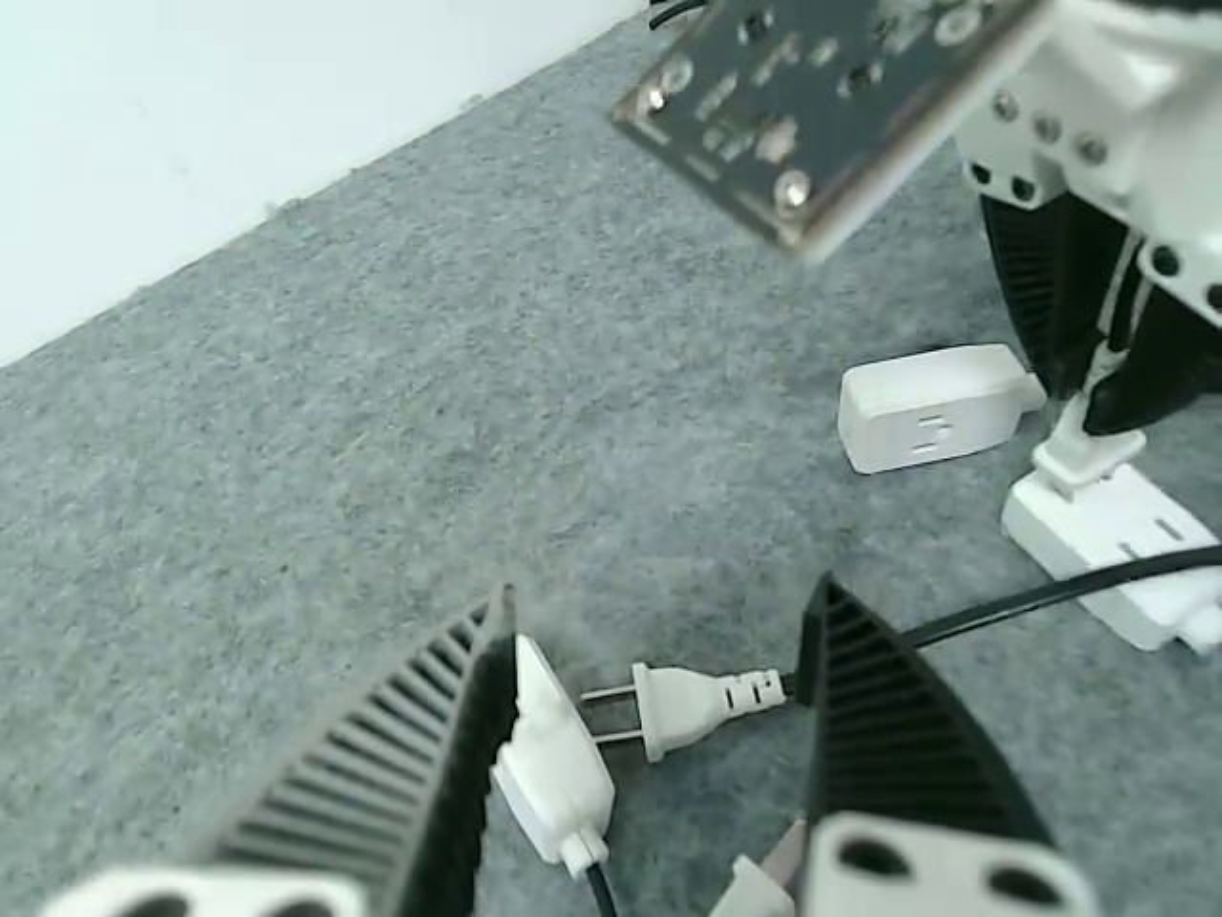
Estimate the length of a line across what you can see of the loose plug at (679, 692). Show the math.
Actual size ≈ 1.9 cm
Edge pixels: (668, 668), (700, 737)
Size in pixels = √((700 - 668)² + (737 - 668)²) = 76 px
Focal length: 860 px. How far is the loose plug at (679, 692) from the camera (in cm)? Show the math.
Depth = focal length · actual size / size in pixels = 860 · 1.9 / 76 = 21.5 cm
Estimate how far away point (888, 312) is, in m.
0.30
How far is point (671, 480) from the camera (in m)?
0.28
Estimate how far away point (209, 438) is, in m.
0.34
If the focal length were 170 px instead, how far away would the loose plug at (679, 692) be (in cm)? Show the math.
Depth = focal length · actual size / size in pixels = 170 · 1.9 / 76 = 4.2 cm
